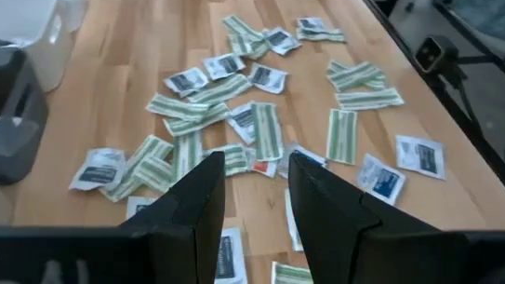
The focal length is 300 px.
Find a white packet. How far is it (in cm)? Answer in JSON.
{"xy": [419, 152], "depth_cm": 36.8}
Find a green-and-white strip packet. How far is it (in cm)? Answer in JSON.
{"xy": [175, 108], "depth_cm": 39.5}
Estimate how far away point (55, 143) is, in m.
0.354
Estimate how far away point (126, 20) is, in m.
0.526
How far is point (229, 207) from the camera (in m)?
0.314
